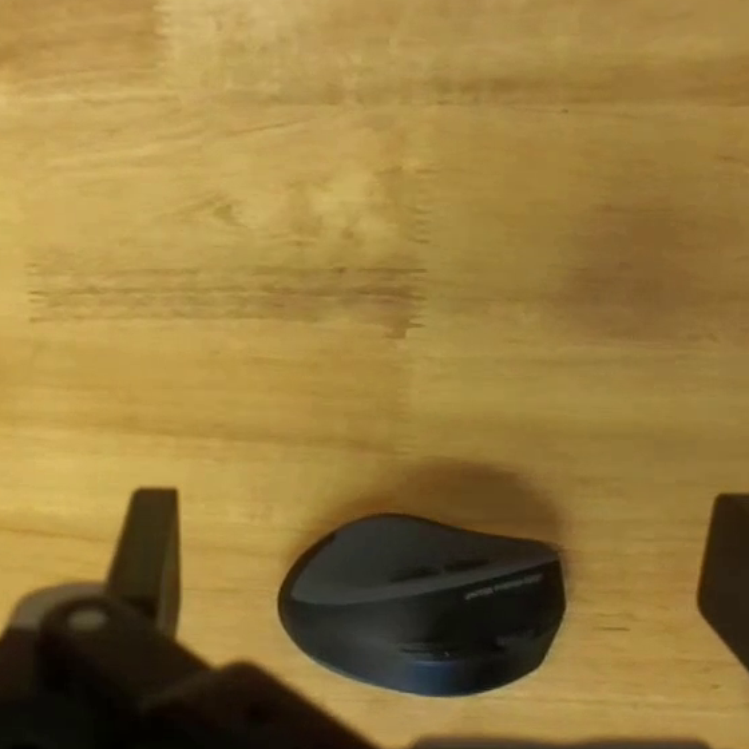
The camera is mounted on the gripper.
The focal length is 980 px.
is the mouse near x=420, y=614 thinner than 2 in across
no
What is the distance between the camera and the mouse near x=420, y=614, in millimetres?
341 mm
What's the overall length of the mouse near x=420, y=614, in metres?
0.101 m
